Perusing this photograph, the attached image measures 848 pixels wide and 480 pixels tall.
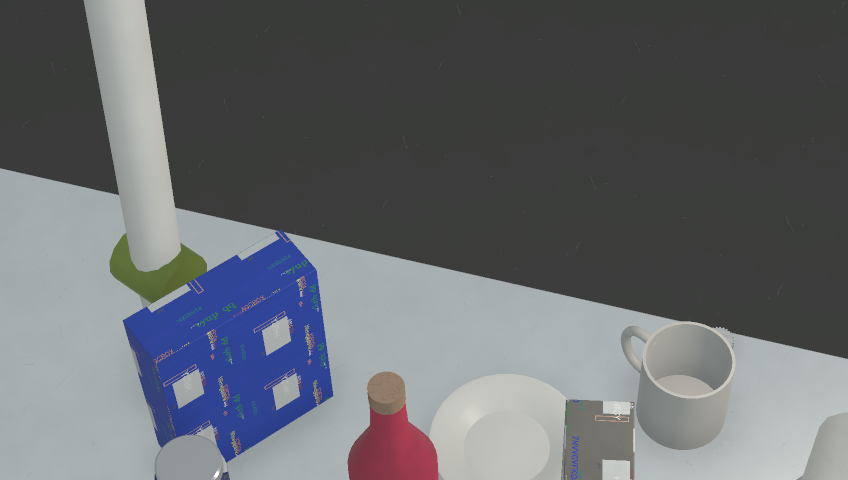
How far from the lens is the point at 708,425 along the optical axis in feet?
5.486

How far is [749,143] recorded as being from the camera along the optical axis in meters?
2.905

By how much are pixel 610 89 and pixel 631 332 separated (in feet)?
4.409

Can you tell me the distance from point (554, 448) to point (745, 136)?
133.6 centimetres

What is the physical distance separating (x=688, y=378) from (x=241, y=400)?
0.442 m

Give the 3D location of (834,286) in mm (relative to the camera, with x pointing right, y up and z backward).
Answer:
(633, -72, -2724)

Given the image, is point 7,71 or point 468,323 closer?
point 468,323

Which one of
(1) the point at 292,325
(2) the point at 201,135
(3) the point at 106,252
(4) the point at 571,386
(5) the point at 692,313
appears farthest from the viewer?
(2) the point at 201,135

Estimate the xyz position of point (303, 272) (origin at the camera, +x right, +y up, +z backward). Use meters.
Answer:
(-0.108, -0.029, -1.578)

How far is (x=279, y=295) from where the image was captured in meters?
1.571

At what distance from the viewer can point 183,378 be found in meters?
1.564

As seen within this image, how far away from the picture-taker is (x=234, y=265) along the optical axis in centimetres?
158.6

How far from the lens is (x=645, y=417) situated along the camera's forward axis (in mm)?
1693

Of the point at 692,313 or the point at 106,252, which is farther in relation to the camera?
the point at 692,313

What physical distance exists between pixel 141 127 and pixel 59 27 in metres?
1.730

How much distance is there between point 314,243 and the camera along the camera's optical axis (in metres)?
1.865

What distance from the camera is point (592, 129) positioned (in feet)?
9.627
